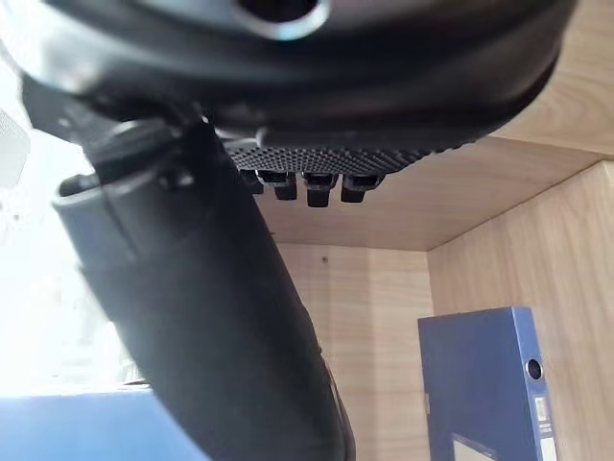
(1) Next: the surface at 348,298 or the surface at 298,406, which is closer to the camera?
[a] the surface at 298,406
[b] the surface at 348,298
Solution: [a] the surface at 298,406
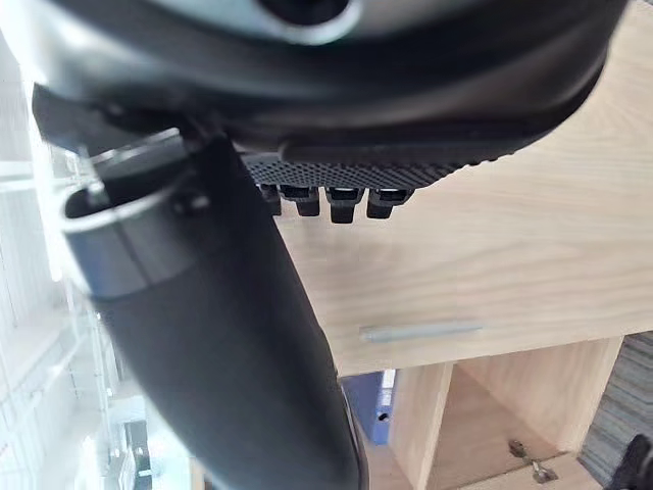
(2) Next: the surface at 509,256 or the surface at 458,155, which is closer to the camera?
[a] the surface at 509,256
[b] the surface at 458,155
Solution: [b] the surface at 458,155
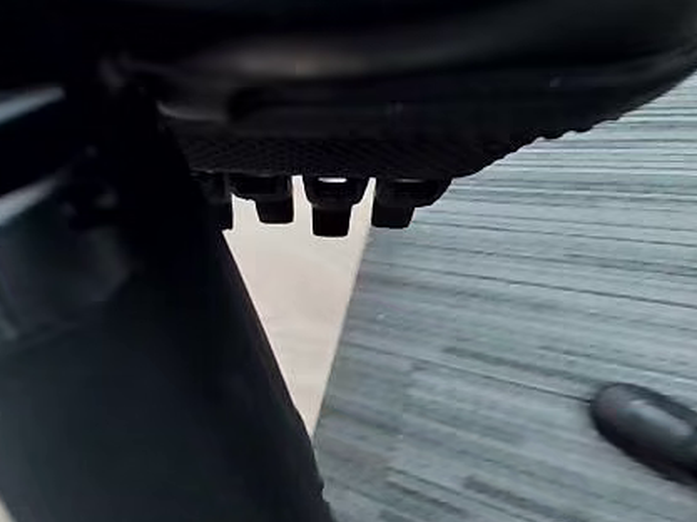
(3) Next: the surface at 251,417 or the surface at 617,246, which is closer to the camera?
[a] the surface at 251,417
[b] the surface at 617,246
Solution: [a] the surface at 251,417
